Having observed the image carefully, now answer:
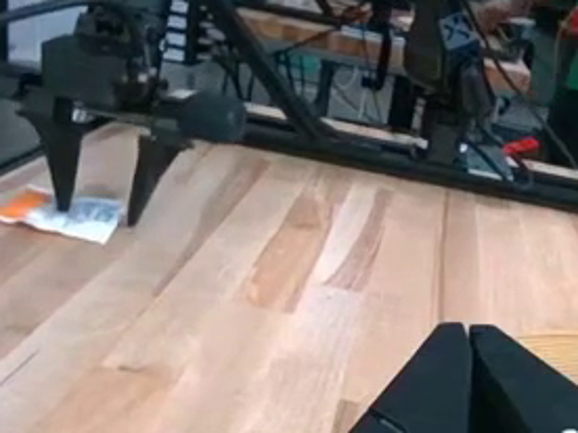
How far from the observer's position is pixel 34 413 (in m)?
0.342

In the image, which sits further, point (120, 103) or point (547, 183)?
point (547, 183)

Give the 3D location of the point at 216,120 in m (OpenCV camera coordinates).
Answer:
(-0.048, -0.068, 0.503)

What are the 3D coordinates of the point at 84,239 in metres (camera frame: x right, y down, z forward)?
(-0.139, 0.017, 0.510)

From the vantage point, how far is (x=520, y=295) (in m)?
0.498

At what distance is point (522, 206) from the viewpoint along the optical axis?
681 mm

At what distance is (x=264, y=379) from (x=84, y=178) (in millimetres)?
302

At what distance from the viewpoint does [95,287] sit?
0.451m

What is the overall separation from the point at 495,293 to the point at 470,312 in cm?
4.3

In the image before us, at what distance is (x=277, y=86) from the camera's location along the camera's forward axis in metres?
0.722

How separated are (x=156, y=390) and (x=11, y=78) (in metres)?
0.270

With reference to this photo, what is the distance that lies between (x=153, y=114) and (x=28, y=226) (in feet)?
0.394

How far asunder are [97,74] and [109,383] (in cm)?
21.6

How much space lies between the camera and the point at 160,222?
0.550m

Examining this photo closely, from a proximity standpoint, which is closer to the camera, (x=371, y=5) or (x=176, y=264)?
(x=176, y=264)

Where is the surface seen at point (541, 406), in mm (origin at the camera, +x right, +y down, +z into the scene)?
(28, 21, 71)

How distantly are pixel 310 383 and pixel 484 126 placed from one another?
1.480ft

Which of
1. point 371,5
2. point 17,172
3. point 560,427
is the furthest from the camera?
point 371,5

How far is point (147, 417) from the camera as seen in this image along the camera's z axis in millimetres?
344

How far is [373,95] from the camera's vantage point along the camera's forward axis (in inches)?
63.50

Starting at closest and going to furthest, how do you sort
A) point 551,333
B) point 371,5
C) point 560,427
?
point 560,427 → point 551,333 → point 371,5

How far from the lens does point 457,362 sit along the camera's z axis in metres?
0.086

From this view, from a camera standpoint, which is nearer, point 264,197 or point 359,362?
point 359,362
